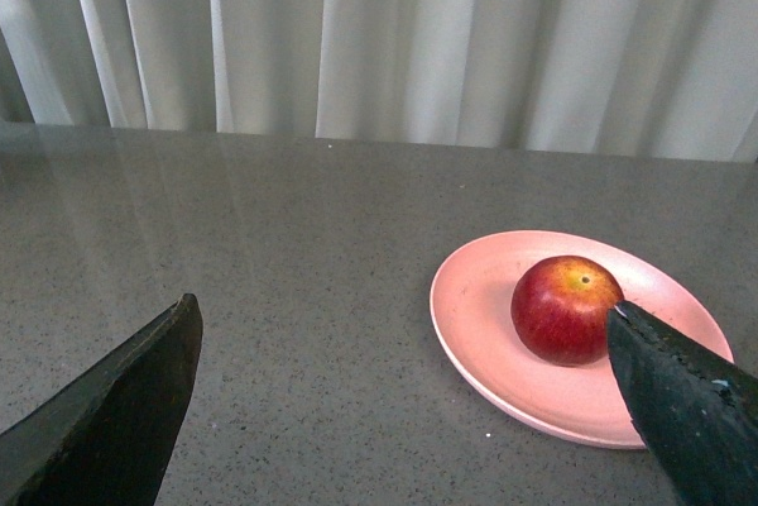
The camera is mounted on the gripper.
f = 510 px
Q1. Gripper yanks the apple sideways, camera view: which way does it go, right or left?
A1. left

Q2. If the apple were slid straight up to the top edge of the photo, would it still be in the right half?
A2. yes

